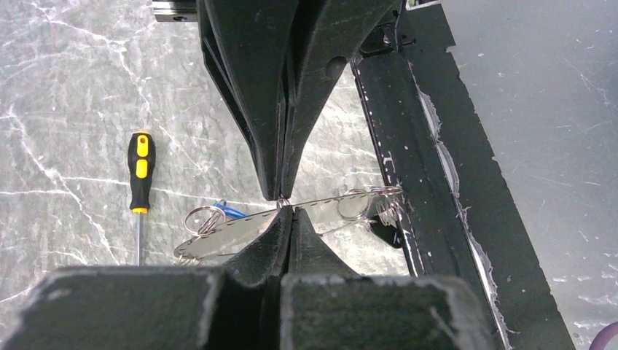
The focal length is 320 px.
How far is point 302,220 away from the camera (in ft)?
0.403

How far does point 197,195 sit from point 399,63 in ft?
0.972

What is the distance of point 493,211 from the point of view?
32.1 cm

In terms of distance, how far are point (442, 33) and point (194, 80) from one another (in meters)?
0.330

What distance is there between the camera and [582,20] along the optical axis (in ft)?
1.184

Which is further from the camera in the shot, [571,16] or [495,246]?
[571,16]

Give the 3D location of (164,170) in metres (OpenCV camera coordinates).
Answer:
(-0.185, -0.009, 0.402)

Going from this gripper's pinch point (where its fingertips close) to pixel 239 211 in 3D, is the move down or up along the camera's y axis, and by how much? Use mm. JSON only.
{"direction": "down", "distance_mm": 23}

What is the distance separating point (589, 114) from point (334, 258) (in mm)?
392

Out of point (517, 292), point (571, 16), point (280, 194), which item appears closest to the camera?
point (280, 194)

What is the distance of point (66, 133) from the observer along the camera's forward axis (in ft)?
1.461

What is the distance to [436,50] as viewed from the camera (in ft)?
1.248

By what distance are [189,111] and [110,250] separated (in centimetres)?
20.0

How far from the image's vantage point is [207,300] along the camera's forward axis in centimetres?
3.4

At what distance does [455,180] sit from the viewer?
33.4cm

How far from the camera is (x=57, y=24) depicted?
51.1cm

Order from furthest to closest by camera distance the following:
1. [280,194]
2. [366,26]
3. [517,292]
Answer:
[517,292] → [280,194] → [366,26]

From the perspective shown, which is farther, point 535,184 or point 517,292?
point 535,184

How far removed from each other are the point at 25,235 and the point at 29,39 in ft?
1.085

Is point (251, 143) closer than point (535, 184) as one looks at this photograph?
Yes

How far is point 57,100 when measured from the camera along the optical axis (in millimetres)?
466

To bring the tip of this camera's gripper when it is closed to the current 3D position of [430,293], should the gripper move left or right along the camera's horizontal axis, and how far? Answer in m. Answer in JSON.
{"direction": "right", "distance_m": 0.019}

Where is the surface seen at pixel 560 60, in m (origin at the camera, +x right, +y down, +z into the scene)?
(0.286, -0.132, 0.353)

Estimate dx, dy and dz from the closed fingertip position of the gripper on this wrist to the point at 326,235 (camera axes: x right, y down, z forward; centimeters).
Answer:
(2.7, 4.6, 19.7)

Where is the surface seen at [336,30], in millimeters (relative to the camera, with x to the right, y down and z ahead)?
(8, -41, 89)

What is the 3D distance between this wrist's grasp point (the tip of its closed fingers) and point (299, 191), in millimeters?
215

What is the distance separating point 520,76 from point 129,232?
499 mm
